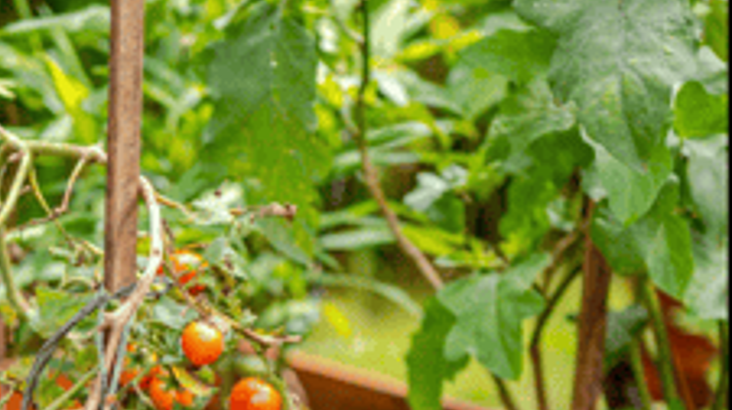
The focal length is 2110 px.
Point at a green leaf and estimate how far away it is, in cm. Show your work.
Pixel: (268, 109)
Opposite edges: (261, 4), (297, 232)
Size in the image = √((297 - 261)² + (232 - 4)²) = 231 px
True size ≈ 12.9 cm
Distance from the camera = focal length × true size / size in the image = 2110 × 12.9 / 231 = 117.8 cm
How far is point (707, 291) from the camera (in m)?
1.18
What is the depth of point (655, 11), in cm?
99.7
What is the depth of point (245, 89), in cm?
117.8
